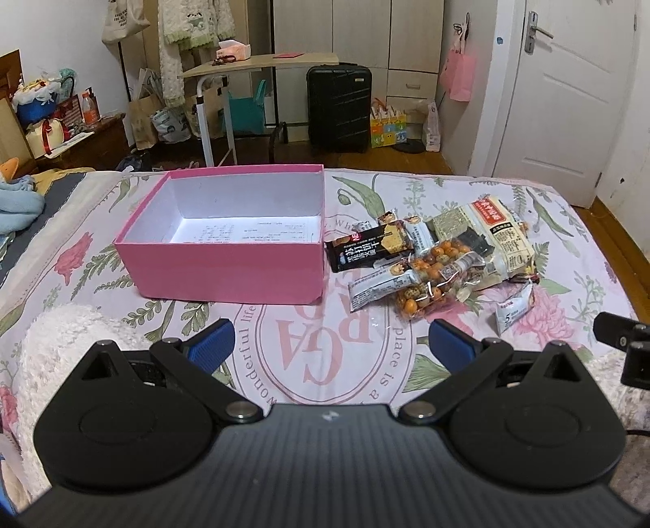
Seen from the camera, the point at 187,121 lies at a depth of 153.9 cm.
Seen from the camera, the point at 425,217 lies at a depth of 55.7 cm.
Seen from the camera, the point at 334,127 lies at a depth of 168.8 cm.
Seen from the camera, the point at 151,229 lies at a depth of 44.5 cm.
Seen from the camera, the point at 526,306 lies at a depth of 36.1 cm.
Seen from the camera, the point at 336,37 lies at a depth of 148.0 cm.
